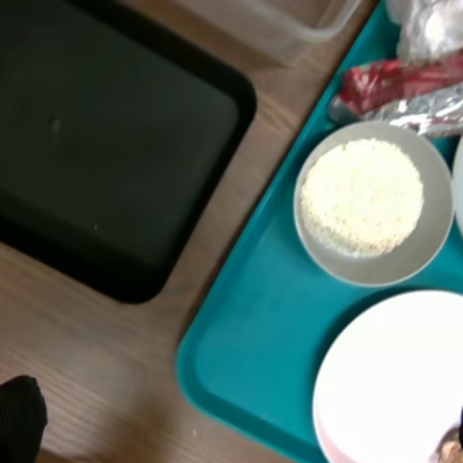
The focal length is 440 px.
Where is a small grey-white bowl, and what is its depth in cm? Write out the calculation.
Location: (383, 270)
Edge pixels: (373, 122), (373, 285)
Size in pixels = 285 − 122 = 163 px
Real size ≈ 12.4 cm
Distance = focal length × real size / size in pixels = 440 × 12.4 / 163 = 33.5 cm
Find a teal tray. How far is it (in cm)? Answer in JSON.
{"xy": [277, 310], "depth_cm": 37.1}
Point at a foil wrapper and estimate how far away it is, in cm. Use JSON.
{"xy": [435, 99], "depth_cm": 31.9}
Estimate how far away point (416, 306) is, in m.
0.375
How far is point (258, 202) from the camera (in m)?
0.354
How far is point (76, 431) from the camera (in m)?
0.369
